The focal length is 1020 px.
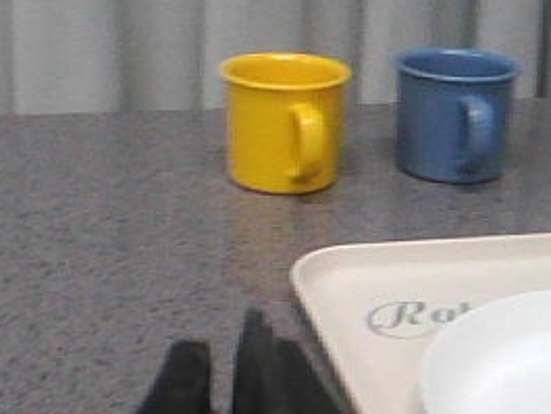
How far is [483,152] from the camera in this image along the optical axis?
0.593 m

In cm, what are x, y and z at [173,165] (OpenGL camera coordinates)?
(-6.4, 2.6, -63.3)

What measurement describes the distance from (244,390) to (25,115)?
0.632 meters

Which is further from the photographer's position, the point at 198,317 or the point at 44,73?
the point at 44,73

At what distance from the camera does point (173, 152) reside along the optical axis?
65.3 centimetres

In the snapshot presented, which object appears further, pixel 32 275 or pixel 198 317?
pixel 32 275

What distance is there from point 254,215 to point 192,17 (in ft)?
0.729

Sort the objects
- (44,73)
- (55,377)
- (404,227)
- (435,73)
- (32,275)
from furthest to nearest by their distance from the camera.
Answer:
(44,73) → (435,73) → (404,227) → (32,275) → (55,377)

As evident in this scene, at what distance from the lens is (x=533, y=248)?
51.3 cm

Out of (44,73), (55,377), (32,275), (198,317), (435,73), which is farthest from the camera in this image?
(44,73)

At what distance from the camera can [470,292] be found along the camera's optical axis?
0.479 metres

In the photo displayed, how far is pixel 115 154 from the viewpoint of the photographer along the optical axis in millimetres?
646

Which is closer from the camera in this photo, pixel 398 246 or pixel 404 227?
pixel 398 246

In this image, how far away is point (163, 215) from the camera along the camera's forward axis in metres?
0.558

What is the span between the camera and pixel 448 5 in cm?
76.9

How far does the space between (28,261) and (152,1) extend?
0.281m

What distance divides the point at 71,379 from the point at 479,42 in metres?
0.489

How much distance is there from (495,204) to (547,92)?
26.6cm

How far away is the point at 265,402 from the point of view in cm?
10.1

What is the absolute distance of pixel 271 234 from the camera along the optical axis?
53.9 cm

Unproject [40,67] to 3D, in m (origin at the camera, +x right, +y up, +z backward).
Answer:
(-0.164, 0.097, -0.705)

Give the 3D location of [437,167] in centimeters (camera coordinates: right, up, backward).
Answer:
(9.7, 2.4, -61.3)

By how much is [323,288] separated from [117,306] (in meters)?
0.096
